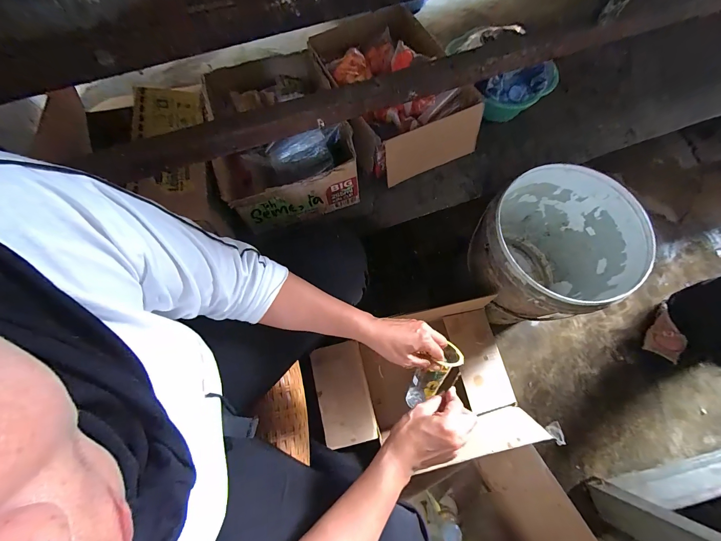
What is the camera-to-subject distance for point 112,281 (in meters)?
0.218

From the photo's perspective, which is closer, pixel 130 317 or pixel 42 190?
pixel 42 190

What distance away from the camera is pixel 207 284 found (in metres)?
0.336

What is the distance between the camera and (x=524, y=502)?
658 millimetres

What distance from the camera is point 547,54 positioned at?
413 mm

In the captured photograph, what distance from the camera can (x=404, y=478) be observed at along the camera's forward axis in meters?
0.380

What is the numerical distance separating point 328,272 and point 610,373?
84.6 centimetres

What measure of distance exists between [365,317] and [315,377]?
0.354 metres

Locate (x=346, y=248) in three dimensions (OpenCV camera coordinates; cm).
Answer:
(-3.3, -5.0, 71.6)

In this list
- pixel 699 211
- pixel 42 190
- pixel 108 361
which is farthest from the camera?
pixel 699 211

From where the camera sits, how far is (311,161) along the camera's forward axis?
0.622 m

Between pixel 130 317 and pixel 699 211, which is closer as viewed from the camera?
pixel 130 317

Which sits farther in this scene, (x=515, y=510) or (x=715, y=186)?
(x=715, y=186)

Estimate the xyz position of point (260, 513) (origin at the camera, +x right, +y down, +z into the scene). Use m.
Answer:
(-0.121, 0.296, 0.376)

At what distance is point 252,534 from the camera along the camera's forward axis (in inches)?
13.84

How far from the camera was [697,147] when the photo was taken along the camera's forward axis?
1.017 m

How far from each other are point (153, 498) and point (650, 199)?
1393 mm

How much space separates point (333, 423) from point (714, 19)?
1.112m

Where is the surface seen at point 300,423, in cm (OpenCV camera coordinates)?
(-10.9, 27.8, 55.9)

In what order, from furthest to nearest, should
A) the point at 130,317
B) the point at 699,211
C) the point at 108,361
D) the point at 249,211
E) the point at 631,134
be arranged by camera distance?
the point at 699,211, the point at 631,134, the point at 249,211, the point at 130,317, the point at 108,361

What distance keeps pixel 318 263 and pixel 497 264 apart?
1.268 ft

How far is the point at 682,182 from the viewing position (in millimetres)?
1013

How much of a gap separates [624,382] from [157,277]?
1.128m
